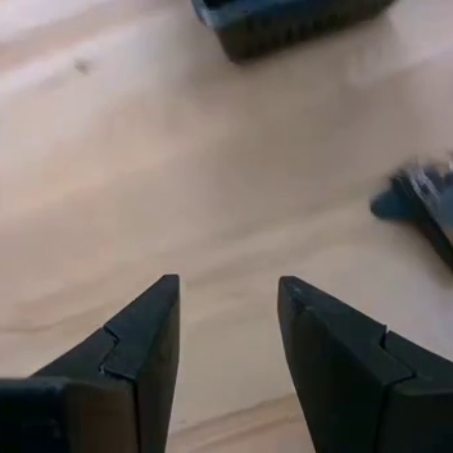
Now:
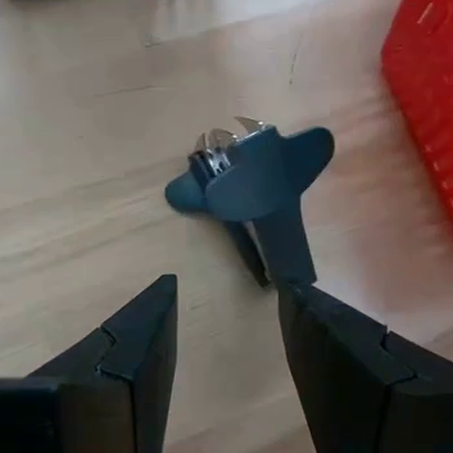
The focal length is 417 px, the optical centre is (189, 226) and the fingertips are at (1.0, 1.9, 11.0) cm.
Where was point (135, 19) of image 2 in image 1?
[332, 70]
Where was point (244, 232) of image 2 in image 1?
[441, 234]
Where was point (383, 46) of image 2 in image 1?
out of view
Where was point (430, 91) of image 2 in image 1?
out of view
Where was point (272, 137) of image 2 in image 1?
out of view
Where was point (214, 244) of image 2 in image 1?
[412, 243]
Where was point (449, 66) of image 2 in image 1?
out of view
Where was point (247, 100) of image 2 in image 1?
[431, 127]
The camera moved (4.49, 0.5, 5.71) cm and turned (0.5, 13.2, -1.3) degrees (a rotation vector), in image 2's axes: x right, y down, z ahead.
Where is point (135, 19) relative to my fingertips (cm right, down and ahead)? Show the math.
Same point in image 1: (332, 70)
Lens distortion: small
Corrected for the turn = (332, 70) rotated by (-0.5, -13.2, 1.3) degrees = (234, 84)
Disparity in x = 234 − 135 = 99 px
Pixels from centre = 234 − 189 = 45 px
Depth = (focal length × move right − pixels from centre × move ahead) ÷ disparity = (417 × 4.49 − 45 × 5.71) ÷ 99 = (1872.33 − 256.95) ÷ 99 = 1615.38 ÷ 99 = 16.3 cm
Right of the camera = (x − centre x) × depth ÷ focal length = (135 − 189) × 16.3 ÷ 417 = -2.1 cm
Down from the camera = (y − centre y) × depth ÷ focal length = (19 − 226) × 16.3 ÷ 417 = -8.1 cm
Offset = (right, down, depth) − fingertips = (-2.1, -8.1, 16.3) − (1.0, 1.9, 11.0) = (-3.1, -10.0, 5.3) cm
Would the fingertips close on that exact spot? no
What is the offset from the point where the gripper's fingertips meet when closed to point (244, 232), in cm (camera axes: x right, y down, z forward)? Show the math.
Same point in image 1: (441, 234)
Lens distortion: small
Corrected for the turn = (441, 234) rotated by (-0.5, -13.2, 1.3) degrees = (324, 241)
Disparity in x = 324 − 244 = 80 px
Pixels from centre = 324 − 189 = 135 px
Depth = (focal length × move right − pixels from centre × move ahead) ÷ disparity = (417 × 4.49 − 135 × 5.71) ÷ 80 = (1872.33 − 770.85) ÷ 80 = 1101.48 ÷ 80 = 13.8 cm
Right of the camera = (x − centre x) × depth ÷ focal length = (244 − 189) × 13.8 ÷ 417 = 1.8 cm
Down from the camera = (y − centre y) × depth ÷ focal length = (232 − 226) × 13.8 ÷ 417 = 0.2 cm
Offset = (right, down, depth) − fingertips = (1.8, 0.2, 13.8) − (1.0, 1.9, 11.0) = (0.8, -1.7, 2.8) cm
Would the fingertips close on that exact spot? no
